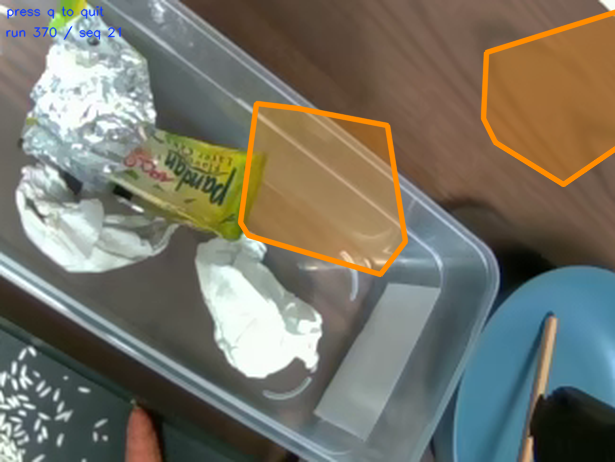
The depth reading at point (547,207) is 47.1cm.
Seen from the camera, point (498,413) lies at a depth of 43.6cm.
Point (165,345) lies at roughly 34.0cm from the camera.
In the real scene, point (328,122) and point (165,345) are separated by 15.4cm, point to point.
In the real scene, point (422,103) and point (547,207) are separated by 12.6cm, point to point.
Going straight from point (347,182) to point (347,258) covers 8.1cm.
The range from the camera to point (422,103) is 43.0cm.
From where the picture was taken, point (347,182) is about 32.5cm away.
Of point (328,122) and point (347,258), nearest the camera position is point (328,122).
